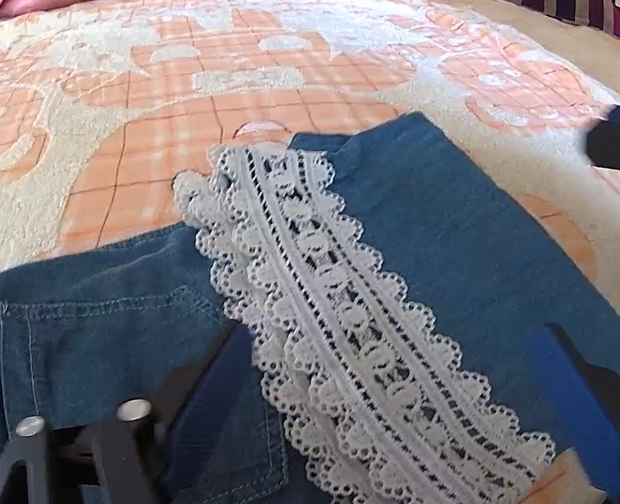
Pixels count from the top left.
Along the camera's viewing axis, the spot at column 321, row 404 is 14.7 centimetres out.
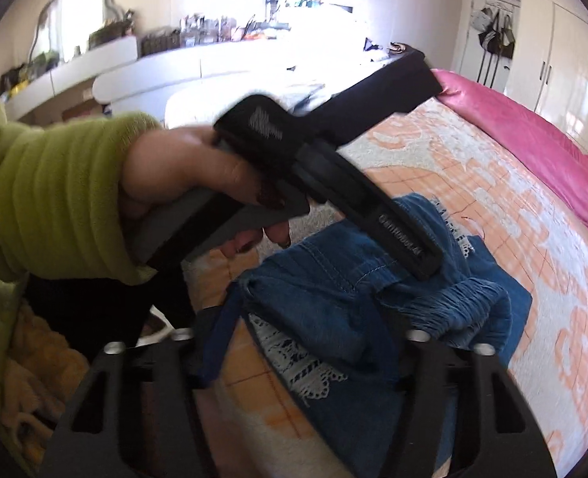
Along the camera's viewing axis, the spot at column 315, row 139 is 9.5 centimetres out.
